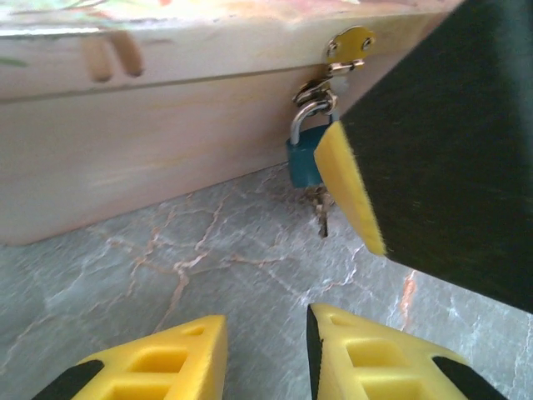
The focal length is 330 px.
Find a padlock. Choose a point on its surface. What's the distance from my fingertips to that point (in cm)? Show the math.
Where the fingertips would meet: pixel (266, 322), depth ≈ 9.4 cm
Padlock: pixel (302, 143), depth ≈ 13.0 cm
Forward = object depth - fingertip depth = 13.0 - 9.4 = 3.6 cm
Right of the fingertips ≈ 1.5 cm
Down from the fingertips ≈ -5.7 cm
Distance = √(forward² + right² + down²) = √(3.6² + 1.5² + (-5.7)²) = 6.9 cm
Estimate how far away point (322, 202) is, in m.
0.169
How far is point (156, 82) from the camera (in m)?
0.081
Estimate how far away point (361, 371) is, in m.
0.059
